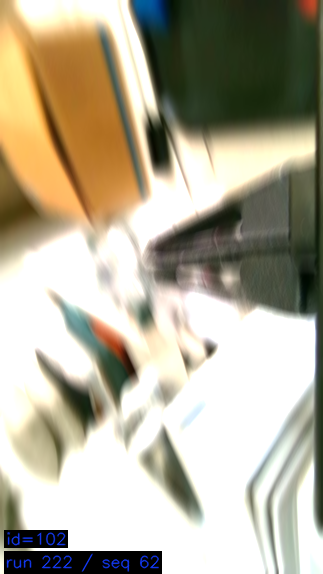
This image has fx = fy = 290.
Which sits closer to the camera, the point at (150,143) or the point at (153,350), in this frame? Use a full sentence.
Of the point at (150,143) and the point at (153,350), nearest the camera position is the point at (150,143).

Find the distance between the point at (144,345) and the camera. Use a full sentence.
In camera coordinates, the point at (144,345) has a depth of 1116 millimetres.

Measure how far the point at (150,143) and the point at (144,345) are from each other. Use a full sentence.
Between the point at (150,143) and the point at (144,345), the distance is 774 millimetres.

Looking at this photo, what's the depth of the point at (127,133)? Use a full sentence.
From where the picture was taken, the point at (127,133) is about 534 millimetres away.

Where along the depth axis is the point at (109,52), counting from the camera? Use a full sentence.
From the lens, the point at (109,52) is about 471 millimetres away.

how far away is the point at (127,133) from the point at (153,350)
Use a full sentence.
The Euclidean distance from the point at (153,350) to the point at (127,133) measures 747 millimetres.

